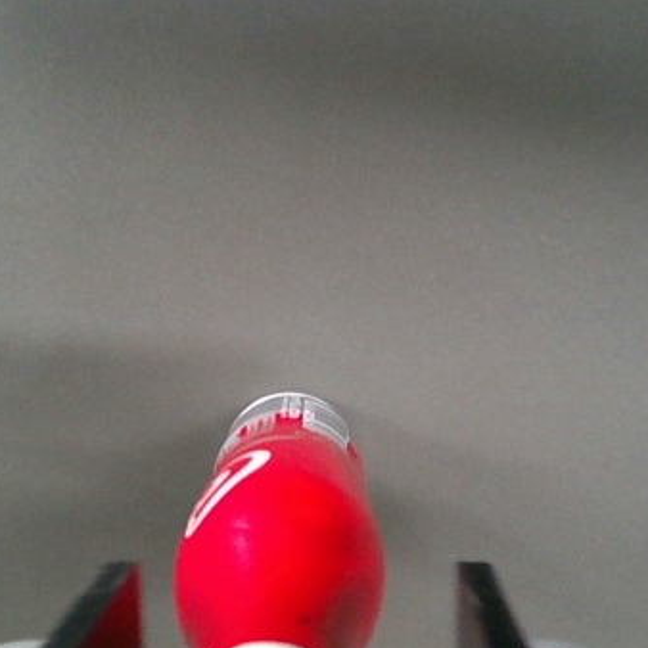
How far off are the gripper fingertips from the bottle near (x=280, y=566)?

The gap between the jaw tips and the bottle near (x=280, y=566) is about 1.1 centimeters.

